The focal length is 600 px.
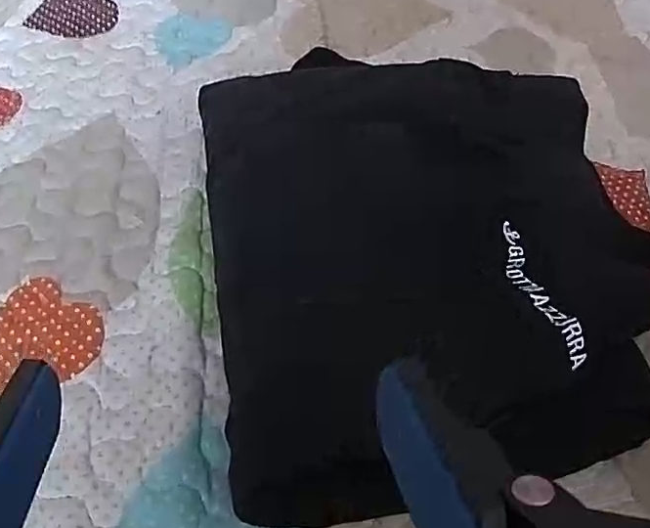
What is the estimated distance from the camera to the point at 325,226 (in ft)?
0.753

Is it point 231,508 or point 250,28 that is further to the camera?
point 250,28

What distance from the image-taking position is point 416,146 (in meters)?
0.246

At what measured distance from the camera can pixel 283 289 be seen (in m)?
0.218

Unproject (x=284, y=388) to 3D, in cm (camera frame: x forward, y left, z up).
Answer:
(20.0, 1.3, -4.2)

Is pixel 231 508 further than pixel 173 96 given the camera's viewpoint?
No

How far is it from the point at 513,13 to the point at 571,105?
16.0cm

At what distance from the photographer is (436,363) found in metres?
0.200

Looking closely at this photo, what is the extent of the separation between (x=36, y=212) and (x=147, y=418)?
130 millimetres

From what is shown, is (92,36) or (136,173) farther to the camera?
(92,36)

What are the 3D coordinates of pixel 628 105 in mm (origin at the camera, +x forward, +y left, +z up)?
(347, -201, 96)

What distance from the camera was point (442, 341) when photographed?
0.669 feet

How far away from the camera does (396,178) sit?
0.239m

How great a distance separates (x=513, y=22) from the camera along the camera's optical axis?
1.254 ft

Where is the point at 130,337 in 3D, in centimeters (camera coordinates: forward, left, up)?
(23.9, 8.0, -3.2)

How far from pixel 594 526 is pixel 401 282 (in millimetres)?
147

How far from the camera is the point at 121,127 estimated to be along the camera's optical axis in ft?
1.041

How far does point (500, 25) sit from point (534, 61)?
40 millimetres

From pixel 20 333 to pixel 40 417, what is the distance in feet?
0.522

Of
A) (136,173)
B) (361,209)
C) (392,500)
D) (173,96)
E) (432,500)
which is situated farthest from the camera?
(173,96)

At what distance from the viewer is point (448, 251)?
0.223 meters

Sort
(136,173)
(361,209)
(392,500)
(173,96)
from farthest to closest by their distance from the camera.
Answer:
(173,96)
(136,173)
(361,209)
(392,500)

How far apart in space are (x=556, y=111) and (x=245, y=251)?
0.524 feet
